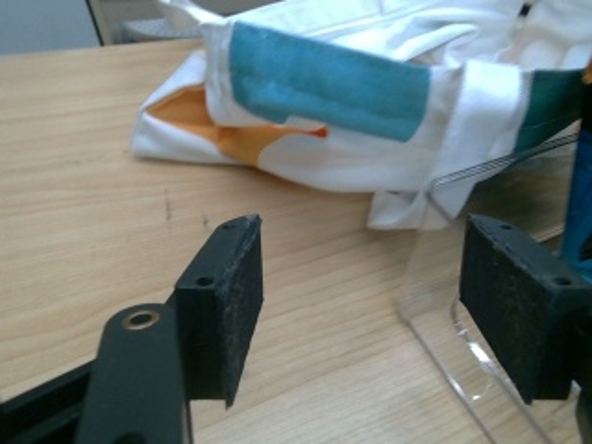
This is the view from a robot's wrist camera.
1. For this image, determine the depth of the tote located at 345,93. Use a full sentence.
The tote located at 345,93 appears at a camera distance of 17.1 cm.
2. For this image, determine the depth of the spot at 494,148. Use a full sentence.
The spot at 494,148 appears at a camera distance of 16.5 cm.
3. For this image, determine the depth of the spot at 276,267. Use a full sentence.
The spot at 276,267 appears at a camera distance of 22.6 cm.
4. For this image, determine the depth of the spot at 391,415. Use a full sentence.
The spot at 391,415 appears at a camera distance of 16.7 cm.
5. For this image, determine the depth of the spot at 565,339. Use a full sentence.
The spot at 565,339 appears at a camera distance of 6.9 cm.
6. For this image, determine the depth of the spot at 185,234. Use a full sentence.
The spot at 185,234 appears at a camera distance of 24.3 cm.
